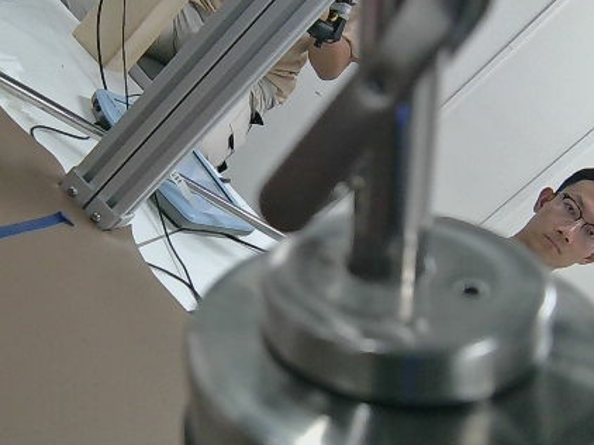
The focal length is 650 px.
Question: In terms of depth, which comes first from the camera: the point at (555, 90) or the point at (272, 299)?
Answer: The point at (272, 299)

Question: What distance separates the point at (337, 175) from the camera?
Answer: 13.6 centimeters

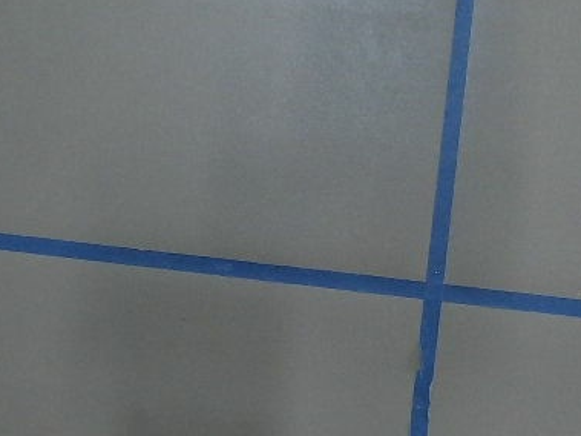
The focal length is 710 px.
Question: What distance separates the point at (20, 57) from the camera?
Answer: 43.8 centimeters

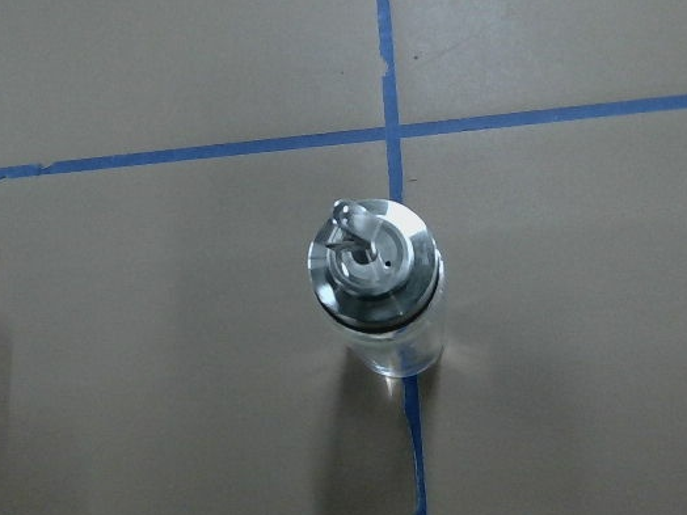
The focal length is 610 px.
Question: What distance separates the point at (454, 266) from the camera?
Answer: 40.0 centimeters

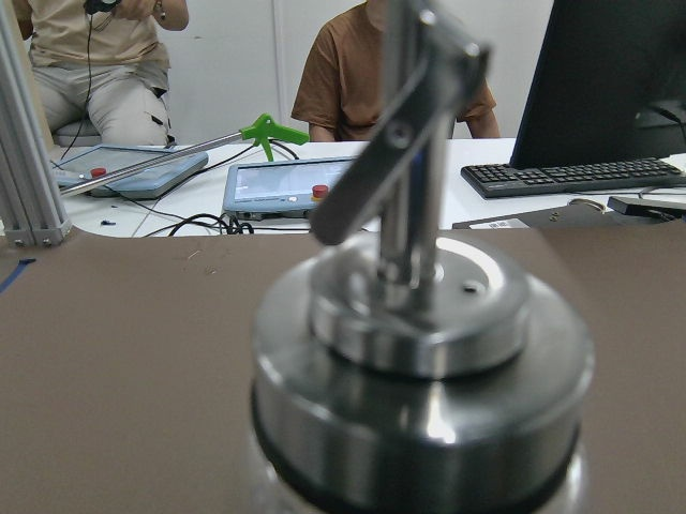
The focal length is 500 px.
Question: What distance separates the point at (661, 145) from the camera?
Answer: 74.9 centimeters

